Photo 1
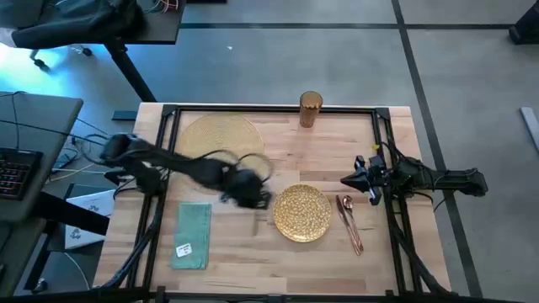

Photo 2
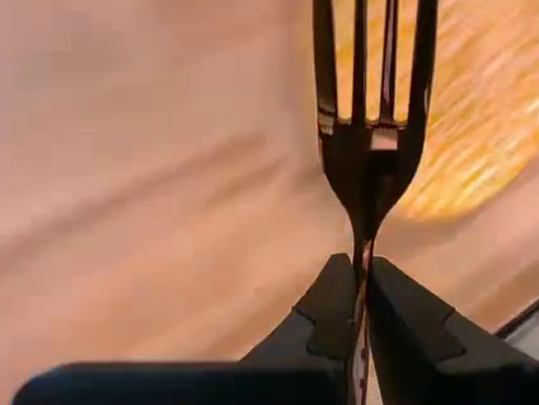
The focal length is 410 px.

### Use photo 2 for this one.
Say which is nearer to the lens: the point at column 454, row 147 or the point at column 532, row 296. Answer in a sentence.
That's the point at column 454, row 147.

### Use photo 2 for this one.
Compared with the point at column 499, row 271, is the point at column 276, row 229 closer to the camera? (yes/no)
Yes.

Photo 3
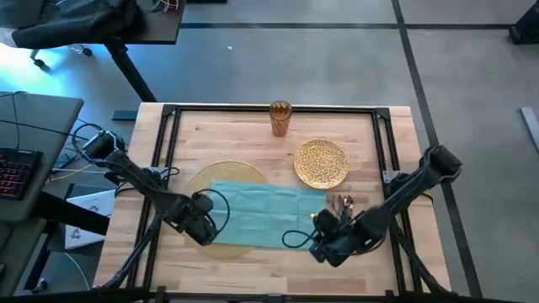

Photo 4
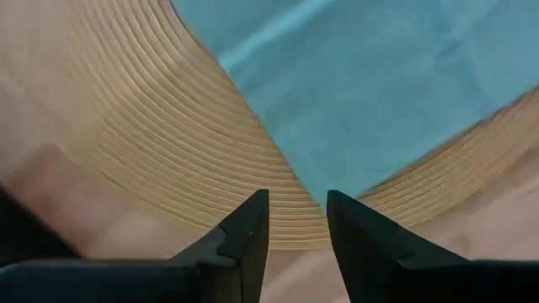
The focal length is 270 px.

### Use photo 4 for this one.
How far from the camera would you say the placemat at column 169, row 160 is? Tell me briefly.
18 centimeters or so.

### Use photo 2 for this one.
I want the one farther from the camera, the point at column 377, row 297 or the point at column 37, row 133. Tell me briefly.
Looks like the point at column 37, row 133.

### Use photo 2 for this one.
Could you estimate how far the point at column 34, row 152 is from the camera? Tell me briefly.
Approximately 18 centimeters.

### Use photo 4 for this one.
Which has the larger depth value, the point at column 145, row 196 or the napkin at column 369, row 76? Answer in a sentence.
That's the point at column 145, row 196.

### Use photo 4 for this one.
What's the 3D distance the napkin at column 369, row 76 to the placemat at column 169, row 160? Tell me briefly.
Roughly 13 centimeters in a straight line.

